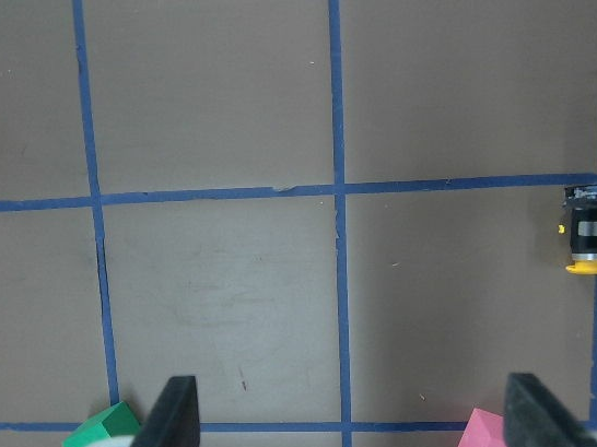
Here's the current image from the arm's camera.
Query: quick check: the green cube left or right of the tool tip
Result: Left
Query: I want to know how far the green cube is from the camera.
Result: 0.508 meters
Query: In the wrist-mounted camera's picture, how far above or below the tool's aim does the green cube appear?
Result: 0.189 meters down
